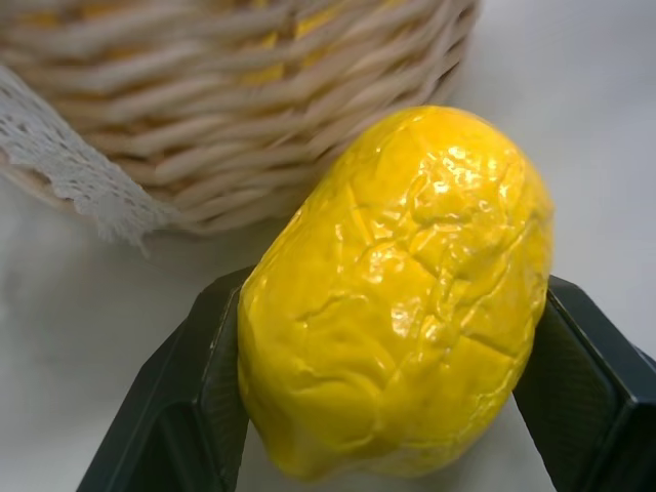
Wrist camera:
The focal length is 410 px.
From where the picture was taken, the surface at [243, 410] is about 73 mm away.
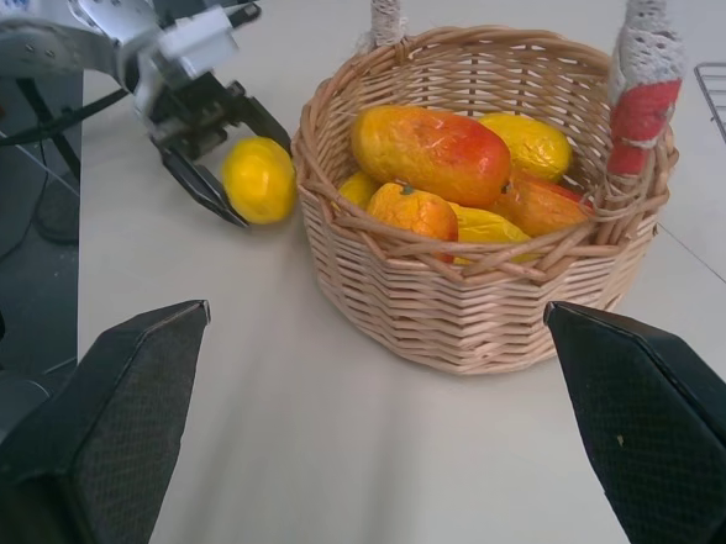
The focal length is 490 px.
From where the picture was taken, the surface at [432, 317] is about 243 mm away.
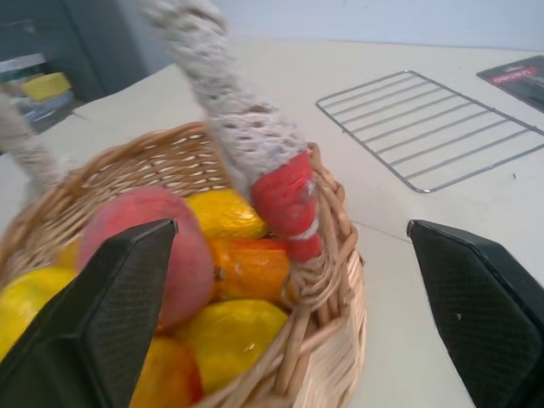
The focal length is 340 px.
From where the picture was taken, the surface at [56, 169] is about 206 mm away.
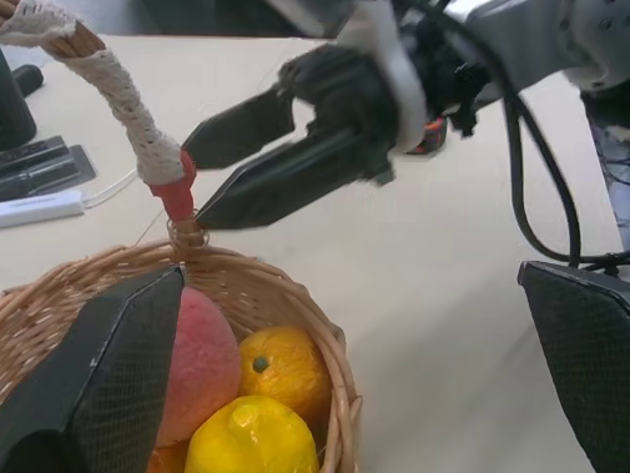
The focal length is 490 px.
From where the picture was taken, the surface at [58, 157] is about 525 mm away.
